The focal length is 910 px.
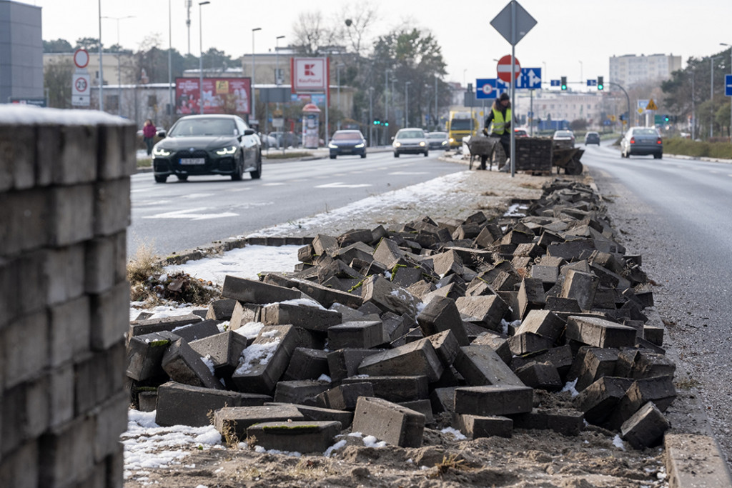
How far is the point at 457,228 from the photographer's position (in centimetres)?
890

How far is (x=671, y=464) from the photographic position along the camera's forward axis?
10.2ft

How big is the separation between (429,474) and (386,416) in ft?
1.25

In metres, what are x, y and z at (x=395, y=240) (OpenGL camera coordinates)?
(0.26, 0.03, -7.87)

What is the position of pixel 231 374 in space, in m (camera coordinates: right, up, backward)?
(-0.59, -0.57, -3.97)

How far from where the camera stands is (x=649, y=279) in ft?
25.3

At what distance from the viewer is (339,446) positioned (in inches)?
129

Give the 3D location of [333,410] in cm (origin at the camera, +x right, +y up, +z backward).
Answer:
(-13, -65, -354)

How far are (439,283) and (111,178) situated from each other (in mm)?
4410

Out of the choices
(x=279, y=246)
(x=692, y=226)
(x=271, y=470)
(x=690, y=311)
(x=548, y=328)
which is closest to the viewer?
(x=271, y=470)

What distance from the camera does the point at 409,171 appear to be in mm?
26969

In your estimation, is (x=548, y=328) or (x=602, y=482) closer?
(x=602, y=482)

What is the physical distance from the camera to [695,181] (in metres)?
23.8

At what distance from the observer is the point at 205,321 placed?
450 cm

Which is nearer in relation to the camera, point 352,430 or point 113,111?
point 352,430

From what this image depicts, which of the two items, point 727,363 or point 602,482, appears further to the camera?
point 727,363

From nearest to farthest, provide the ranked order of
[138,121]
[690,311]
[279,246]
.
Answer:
1. [690,311]
2. [279,246]
3. [138,121]

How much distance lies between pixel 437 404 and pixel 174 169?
59.2 feet

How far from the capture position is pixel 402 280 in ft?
20.0

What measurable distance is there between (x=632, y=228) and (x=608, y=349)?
831 cm

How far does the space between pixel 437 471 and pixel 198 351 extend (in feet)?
5.00

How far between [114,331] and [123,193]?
0.27 meters

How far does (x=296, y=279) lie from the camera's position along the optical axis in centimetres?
536
